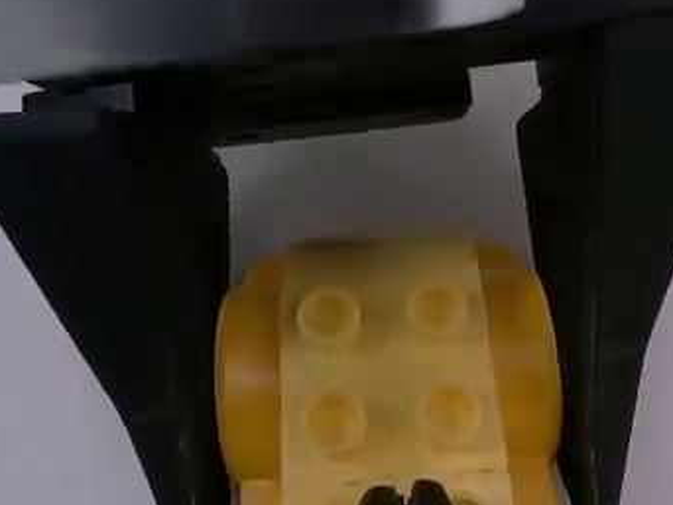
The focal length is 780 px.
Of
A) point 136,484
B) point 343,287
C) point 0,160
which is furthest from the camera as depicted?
point 136,484

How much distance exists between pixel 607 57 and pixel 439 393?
5.2 centimetres

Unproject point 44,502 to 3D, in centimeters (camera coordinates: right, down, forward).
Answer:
(-5.4, 4.7, 14.9)

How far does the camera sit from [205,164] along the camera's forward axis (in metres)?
0.13

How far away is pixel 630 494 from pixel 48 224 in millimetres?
109

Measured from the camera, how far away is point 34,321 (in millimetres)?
168

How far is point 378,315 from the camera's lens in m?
0.12

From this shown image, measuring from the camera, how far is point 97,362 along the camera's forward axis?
0.11 metres

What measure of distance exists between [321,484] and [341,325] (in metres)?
0.02

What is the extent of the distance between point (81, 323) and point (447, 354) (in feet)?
0.17

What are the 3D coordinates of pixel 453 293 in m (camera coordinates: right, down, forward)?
(0.018, 0.006, 0.118)

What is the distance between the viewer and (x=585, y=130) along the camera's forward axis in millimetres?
99

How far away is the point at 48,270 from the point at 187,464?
3.6 cm

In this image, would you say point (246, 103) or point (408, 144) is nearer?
point (246, 103)

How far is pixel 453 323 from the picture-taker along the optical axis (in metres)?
0.12

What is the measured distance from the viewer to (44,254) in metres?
0.10

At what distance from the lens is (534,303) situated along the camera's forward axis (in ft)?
0.39

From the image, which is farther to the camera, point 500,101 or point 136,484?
point 500,101

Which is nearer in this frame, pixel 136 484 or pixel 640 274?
pixel 640 274

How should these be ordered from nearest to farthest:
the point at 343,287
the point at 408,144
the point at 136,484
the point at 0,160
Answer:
1. the point at 0,160
2. the point at 343,287
3. the point at 136,484
4. the point at 408,144

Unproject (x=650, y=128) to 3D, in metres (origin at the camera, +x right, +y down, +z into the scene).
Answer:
(0.040, -0.016, 0.095)

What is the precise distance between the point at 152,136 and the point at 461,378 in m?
0.06

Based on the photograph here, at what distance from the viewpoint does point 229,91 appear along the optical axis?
0.13 meters
